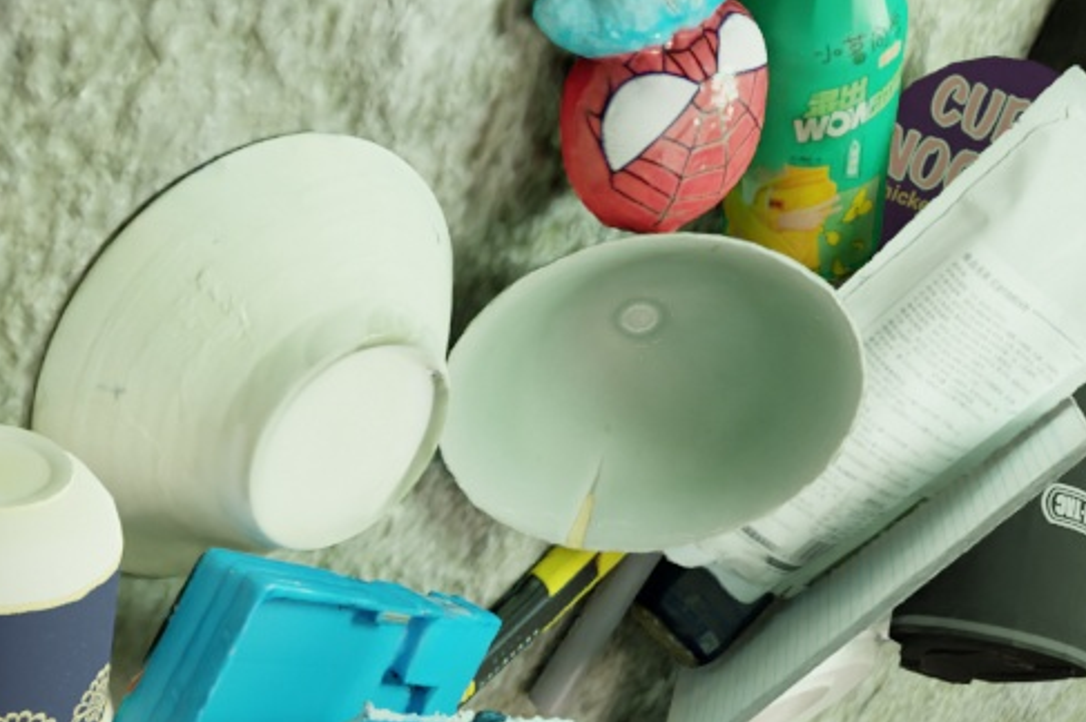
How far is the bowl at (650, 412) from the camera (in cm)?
82.2
